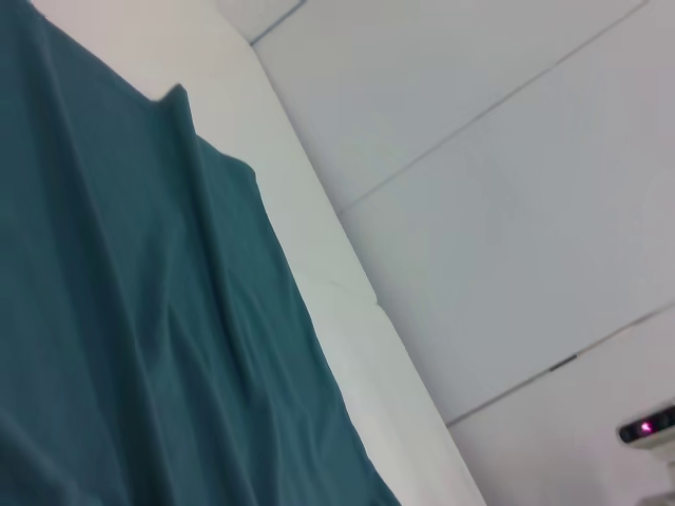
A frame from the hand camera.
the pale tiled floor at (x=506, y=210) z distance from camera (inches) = 38
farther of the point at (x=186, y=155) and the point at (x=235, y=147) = point at (x=235, y=147)
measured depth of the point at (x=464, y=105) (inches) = 40
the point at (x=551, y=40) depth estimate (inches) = 39
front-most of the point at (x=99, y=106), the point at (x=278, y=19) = point at (x=99, y=106)
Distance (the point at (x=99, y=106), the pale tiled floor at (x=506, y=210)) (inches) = 25
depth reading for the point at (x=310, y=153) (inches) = 45
